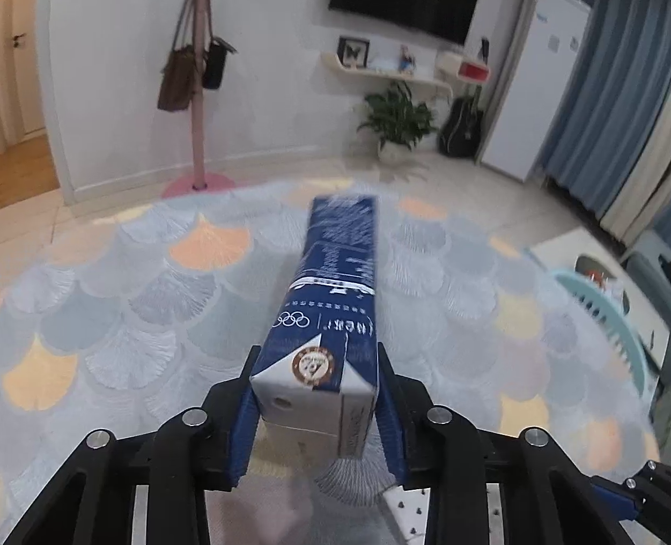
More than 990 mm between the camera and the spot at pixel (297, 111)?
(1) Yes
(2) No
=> 1
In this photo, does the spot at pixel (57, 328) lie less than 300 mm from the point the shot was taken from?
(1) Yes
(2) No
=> 1
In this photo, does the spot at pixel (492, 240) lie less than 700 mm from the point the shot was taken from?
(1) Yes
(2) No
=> 1
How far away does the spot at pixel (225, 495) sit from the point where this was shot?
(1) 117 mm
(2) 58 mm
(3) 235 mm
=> 1
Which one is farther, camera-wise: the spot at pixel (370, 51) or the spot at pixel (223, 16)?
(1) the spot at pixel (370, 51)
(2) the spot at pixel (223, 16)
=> 1
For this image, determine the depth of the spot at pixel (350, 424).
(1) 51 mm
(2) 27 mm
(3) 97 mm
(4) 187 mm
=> 3
